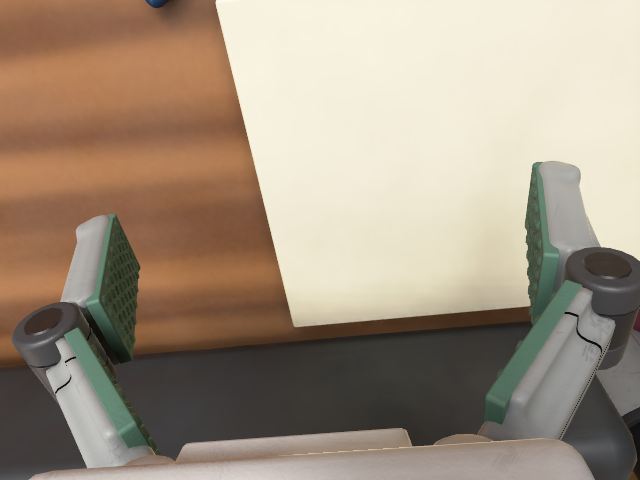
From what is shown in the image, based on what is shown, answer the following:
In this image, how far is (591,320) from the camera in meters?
0.096

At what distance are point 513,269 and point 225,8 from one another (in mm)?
180

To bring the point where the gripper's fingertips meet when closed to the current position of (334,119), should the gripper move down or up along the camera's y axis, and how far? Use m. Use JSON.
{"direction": "up", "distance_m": 0.043}

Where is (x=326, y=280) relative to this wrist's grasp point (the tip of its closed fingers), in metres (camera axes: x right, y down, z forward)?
(0.003, 0.029, 0.081)

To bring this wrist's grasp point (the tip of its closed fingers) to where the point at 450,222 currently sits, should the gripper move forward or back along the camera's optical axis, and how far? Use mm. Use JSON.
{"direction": "forward", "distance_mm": 60}

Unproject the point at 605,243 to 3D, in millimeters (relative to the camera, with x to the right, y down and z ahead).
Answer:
(141, 2, 223)

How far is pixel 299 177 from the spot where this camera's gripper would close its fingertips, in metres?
0.053

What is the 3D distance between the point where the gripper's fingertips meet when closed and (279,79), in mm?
63

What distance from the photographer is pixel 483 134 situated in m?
0.193

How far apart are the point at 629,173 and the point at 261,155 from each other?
0.164 m

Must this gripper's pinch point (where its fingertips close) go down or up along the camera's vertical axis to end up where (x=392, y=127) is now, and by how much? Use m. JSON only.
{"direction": "up", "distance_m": 0.040}

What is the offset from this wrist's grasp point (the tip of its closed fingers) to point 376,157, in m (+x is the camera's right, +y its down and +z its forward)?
(0.025, -0.029, 0.042)

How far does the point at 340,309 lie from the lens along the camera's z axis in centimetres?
25.1

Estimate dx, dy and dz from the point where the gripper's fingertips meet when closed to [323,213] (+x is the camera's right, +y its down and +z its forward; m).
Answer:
(0.002, -0.005, 0.058)

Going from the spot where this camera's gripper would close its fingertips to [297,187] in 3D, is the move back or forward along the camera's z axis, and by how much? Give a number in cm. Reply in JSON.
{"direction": "forward", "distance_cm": 5.1}

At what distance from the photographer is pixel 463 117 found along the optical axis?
0.189 metres

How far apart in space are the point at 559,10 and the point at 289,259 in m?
0.155

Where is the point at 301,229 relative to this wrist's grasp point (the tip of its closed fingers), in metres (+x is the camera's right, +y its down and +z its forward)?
(-0.009, 0.002, 0.064)

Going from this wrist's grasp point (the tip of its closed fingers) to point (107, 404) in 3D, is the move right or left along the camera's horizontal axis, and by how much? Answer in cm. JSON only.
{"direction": "left", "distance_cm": 4.2}

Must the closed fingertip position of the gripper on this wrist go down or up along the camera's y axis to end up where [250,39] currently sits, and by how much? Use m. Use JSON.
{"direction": "up", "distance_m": 0.069}
